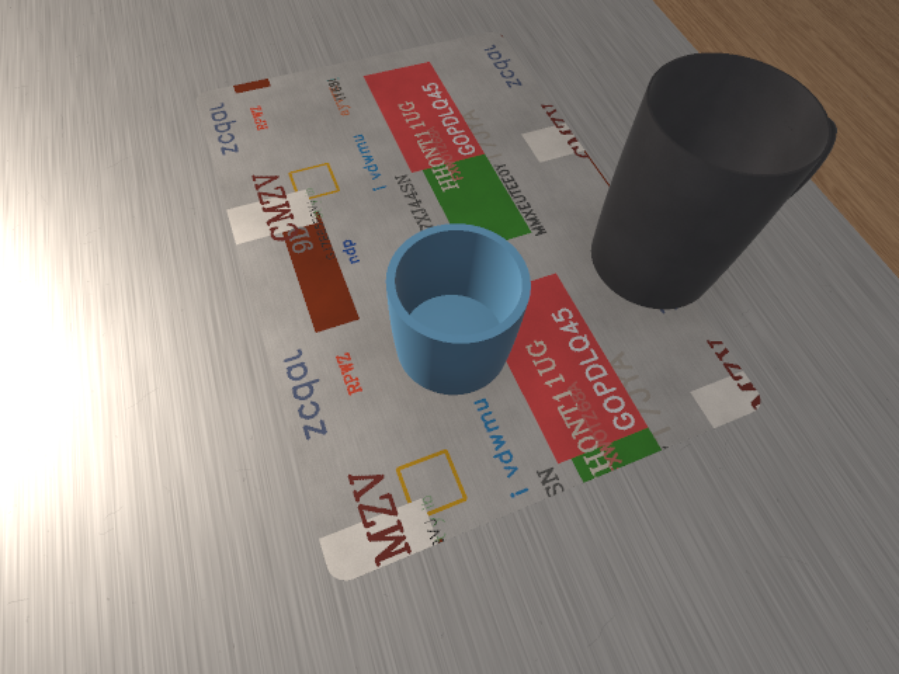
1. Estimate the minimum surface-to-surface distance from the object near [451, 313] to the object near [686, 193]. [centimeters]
7.3 centimetres
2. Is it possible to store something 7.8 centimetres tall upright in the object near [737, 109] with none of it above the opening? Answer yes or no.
yes
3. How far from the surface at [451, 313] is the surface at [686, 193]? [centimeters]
14.9 centimetres
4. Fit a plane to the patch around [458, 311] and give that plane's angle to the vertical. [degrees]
90°
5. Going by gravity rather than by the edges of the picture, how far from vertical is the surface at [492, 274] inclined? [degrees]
1°
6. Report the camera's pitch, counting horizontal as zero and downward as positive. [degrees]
61°
